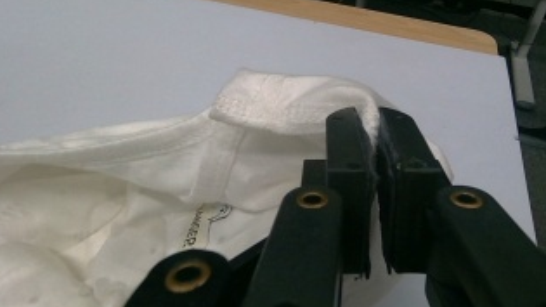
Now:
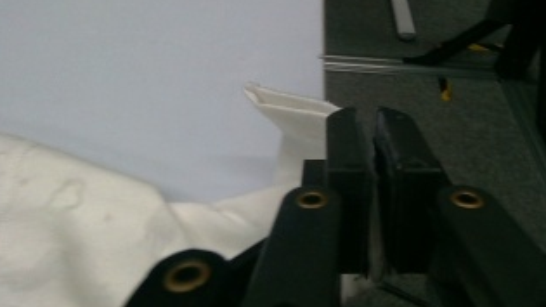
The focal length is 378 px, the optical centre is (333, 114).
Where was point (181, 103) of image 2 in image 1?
hidden
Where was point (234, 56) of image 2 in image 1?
[438, 123]
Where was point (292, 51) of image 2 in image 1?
[488, 127]
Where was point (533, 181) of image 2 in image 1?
out of view
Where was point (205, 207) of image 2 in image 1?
hidden
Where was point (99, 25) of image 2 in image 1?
[322, 74]
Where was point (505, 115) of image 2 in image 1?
out of view
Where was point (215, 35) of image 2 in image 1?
[418, 100]
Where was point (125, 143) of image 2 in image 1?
hidden
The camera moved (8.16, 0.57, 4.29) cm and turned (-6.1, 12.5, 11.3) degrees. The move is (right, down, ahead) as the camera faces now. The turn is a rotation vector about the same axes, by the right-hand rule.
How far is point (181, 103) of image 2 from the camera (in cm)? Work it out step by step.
In image 1: hidden, so can't triangulate
Estimated depth: about 22.5 cm
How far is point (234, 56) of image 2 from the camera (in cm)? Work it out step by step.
In image 1: (438, 123)
Lens distortion: small
With the camera's turn undone = (438, 123) rotated by (6.1, -12.5, -11.3) degrees = (350, 71)
Shift in x = 350 - 234 = 116 px
Pixels from centre = 350 - 333 = 17 px
Depth = (focal length * move right - pixels from centre * move ahead) / shift = (378 * 8.16 - 17 * 4.29) / 116 = (3084.48 - 72.93) / 116 = 3011.55 / 116 = 26.0 cm
